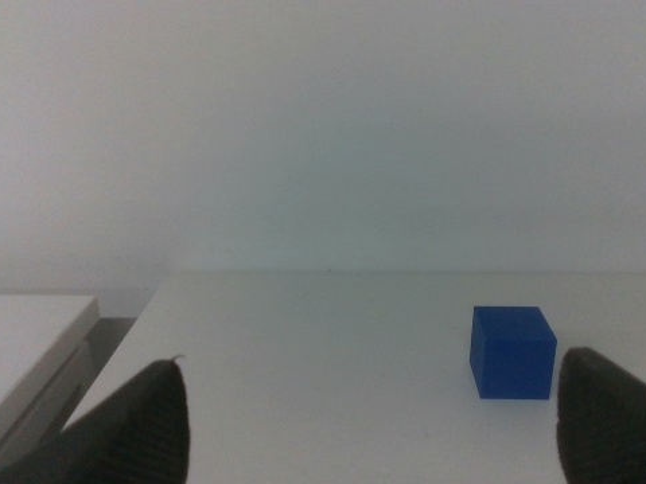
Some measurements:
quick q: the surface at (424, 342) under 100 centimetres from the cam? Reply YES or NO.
YES
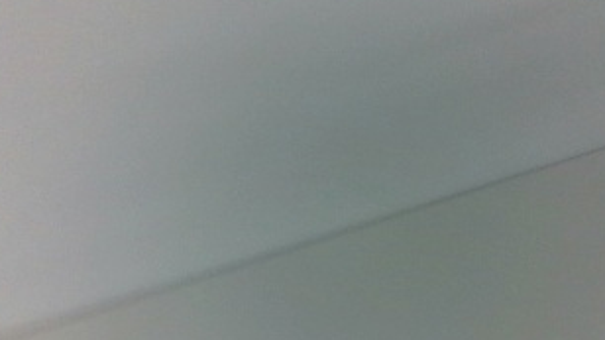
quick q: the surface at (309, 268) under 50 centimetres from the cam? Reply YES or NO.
NO
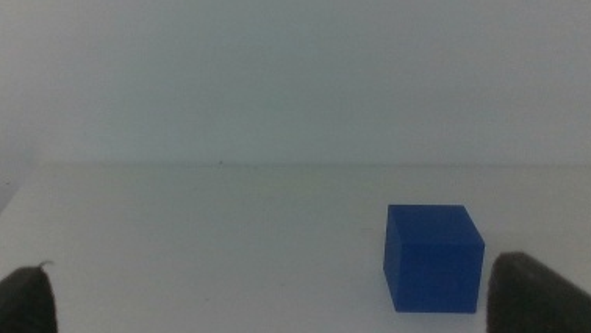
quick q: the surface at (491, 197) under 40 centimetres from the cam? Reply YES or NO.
NO
